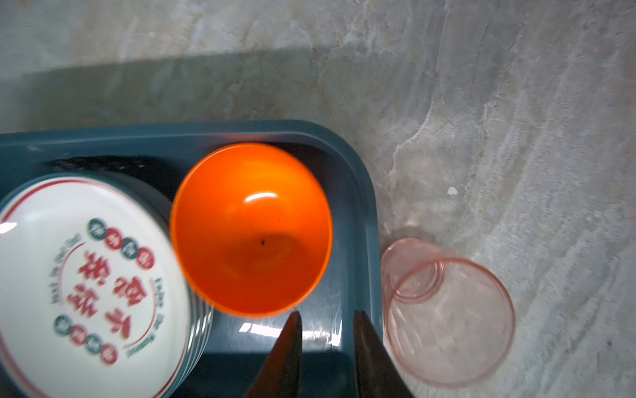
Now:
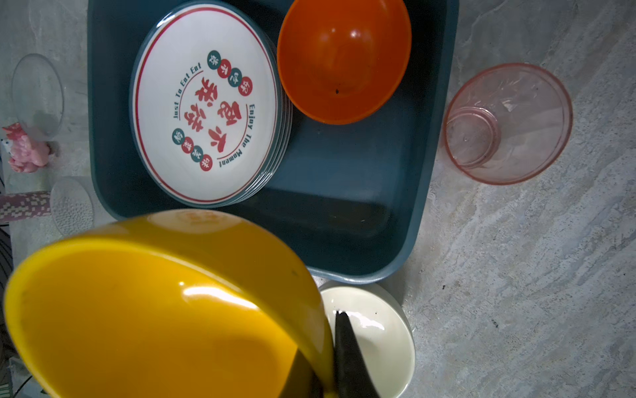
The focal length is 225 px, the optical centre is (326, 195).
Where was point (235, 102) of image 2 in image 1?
[135, 278]
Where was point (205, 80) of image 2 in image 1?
[89, 253]
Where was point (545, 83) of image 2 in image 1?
[480, 278]
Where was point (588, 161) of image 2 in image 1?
[527, 274]
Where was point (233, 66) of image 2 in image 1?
[124, 235]
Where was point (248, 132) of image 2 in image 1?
[160, 311]
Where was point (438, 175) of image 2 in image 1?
[391, 309]
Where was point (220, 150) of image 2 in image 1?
[125, 337]
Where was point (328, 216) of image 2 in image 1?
hidden
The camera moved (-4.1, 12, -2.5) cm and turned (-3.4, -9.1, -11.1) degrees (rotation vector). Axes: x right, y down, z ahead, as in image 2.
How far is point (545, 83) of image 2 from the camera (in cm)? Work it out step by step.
Match in image 1: (480, 278)
Lens distortion: small
Without the rotation = (480, 278) rotated by (3.4, 9.1, 11.1) degrees = (513, 307)
Shift in y = 307 - 83 = 224 px
Pixels from centre = 307 - 195 = 112 px
Depth = (focal length * move down - pixels from centre * move ahead) / shift = (225 * 12 - 112 * (-2.5)) / 224 = (2700 - (-280)) / 224 = 2980 / 224 = 13.3 cm
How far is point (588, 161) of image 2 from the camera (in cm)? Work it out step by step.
Match in image 1: (527, 274)
Lens distortion: small
Without the rotation = (527, 274) rotated by (3.4, 9.1, 11.1) degrees = (573, 317)
Shift in y = 317 - 161 = 156 px
Pixels from centre = 317 - 195 = 122 px
Depth = (focal length * move down - pixels from centre * move ahead) / shift = (225 * 12 - 122 * (-2.5)) / 156 = (2700 - (-305)) / 156 = 3005 / 156 = 19.3 cm
